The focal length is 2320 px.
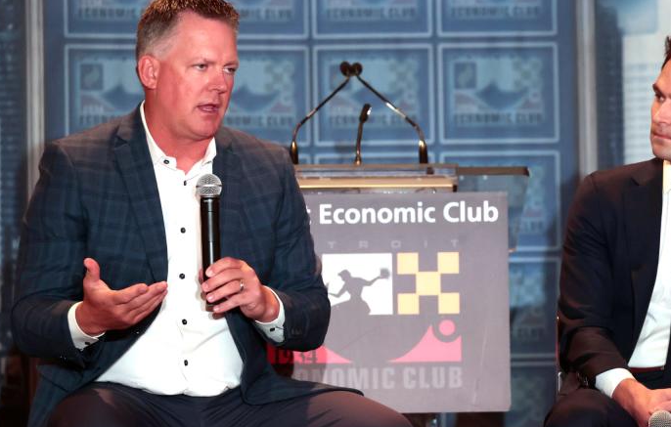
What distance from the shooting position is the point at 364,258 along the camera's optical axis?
6.47 m

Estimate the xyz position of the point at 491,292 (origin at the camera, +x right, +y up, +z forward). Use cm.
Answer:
(43, -22, 646)

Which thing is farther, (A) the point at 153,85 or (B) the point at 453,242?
(B) the point at 453,242

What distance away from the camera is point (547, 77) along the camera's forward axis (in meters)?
10.4

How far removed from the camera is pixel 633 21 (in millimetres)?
10218

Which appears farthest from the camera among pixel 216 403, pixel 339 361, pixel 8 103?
pixel 8 103

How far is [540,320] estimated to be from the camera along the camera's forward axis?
1033 cm

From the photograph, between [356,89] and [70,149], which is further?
[356,89]

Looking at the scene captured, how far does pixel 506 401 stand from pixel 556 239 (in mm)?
4012

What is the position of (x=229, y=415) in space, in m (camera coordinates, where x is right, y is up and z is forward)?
(-0.22, -0.43, 4.94)

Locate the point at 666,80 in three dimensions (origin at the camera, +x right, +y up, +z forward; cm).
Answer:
(83, 33, 578)

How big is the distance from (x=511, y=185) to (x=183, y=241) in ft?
7.28

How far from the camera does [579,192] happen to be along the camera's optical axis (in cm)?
588

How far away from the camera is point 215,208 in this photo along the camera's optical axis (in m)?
4.25

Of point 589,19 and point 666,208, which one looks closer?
point 666,208

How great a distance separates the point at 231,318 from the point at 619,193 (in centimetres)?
120

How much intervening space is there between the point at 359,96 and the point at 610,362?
16.9 ft

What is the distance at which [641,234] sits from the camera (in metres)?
5.67

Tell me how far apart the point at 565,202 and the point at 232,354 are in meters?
5.42

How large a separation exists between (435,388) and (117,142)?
161cm

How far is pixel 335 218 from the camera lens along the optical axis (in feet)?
21.2

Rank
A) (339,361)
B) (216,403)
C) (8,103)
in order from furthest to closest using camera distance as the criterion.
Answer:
(8,103)
(339,361)
(216,403)

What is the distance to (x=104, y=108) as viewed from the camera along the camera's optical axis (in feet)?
33.8
